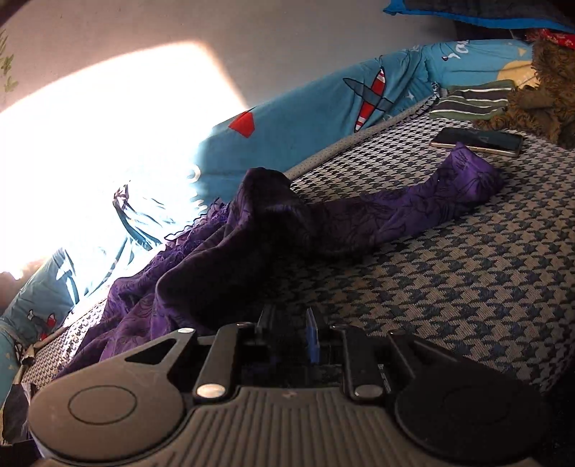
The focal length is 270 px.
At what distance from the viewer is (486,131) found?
13.26 inches

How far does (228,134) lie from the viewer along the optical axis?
53.5cm

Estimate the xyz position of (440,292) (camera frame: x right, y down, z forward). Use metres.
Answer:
(0.131, 0.037, 0.202)

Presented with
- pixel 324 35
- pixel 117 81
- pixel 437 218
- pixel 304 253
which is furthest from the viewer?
pixel 324 35

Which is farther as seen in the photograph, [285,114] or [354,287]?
[285,114]

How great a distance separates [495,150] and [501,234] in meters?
0.184

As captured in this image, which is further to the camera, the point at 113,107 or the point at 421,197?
the point at 113,107

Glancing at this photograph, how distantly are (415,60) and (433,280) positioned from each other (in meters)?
0.649

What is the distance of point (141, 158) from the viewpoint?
1.840 ft

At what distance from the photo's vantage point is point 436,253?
0.234m

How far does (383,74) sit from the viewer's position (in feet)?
1.760

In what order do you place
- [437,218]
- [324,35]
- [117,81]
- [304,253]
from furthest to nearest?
1. [324,35]
2. [117,81]
3. [304,253]
4. [437,218]

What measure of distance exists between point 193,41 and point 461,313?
0.726m

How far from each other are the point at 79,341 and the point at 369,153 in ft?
2.430

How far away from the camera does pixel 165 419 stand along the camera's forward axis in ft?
0.142

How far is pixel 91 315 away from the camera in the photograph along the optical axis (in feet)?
1.648

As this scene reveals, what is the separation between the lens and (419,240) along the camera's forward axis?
25.8cm

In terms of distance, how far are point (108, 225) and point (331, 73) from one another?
0.648 meters

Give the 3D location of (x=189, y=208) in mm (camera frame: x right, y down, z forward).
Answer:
(-215, -89, 556)

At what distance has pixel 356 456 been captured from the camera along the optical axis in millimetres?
37

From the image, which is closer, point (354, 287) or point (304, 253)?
point (354, 287)

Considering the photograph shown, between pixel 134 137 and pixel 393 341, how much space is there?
68.9 cm

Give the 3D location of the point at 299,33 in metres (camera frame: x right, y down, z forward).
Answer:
(0.028, -0.552, 0.522)
